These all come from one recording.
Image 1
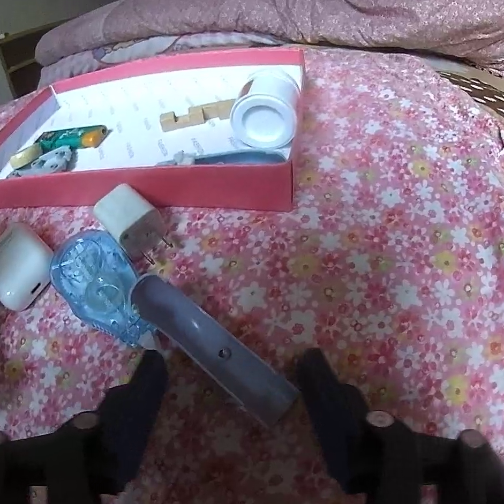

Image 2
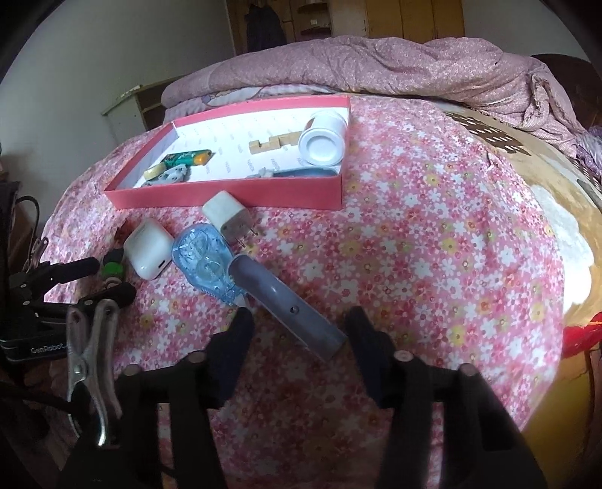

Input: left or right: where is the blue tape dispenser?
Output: Left
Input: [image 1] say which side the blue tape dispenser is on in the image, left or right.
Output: Left
